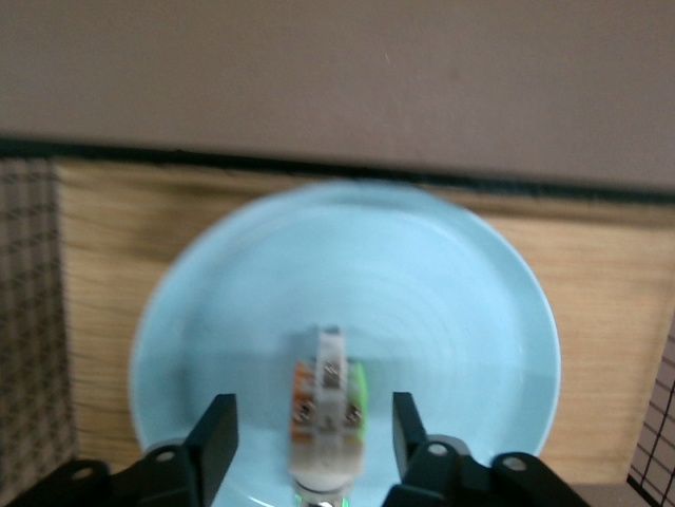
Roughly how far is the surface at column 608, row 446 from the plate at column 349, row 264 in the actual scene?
6.9 in
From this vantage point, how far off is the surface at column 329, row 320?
7.4 in
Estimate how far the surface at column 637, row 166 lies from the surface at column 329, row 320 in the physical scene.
12.7 in
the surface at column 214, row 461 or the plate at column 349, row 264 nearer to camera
The surface at column 214, row 461
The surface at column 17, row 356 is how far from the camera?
13.6 in
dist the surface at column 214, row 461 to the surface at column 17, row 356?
12.6 in
